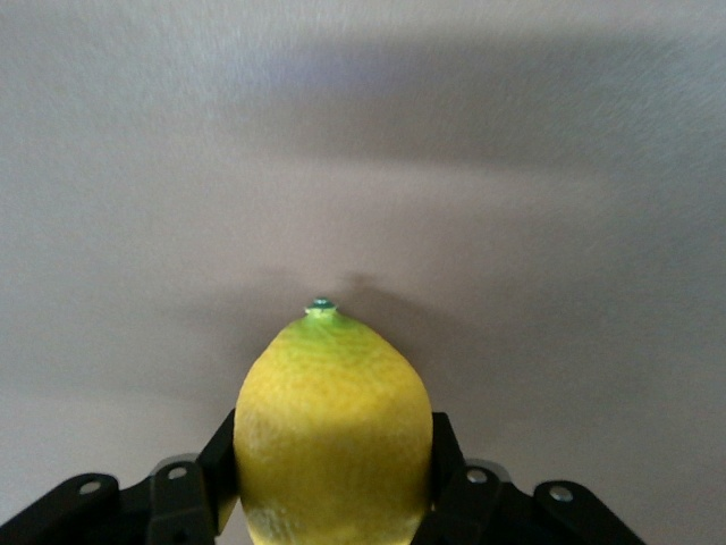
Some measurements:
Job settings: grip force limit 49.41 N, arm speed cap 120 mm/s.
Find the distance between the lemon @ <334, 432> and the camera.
Approx. 11.6 cm
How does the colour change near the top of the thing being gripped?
It shifts from yellow to a green tinge around the stem end.
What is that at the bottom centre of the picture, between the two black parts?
A yellow lemon
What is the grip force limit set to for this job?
The grip force limit is set to 49.41 N.
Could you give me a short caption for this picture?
A robot gripper holds a lemon upright above a plain grey surface.
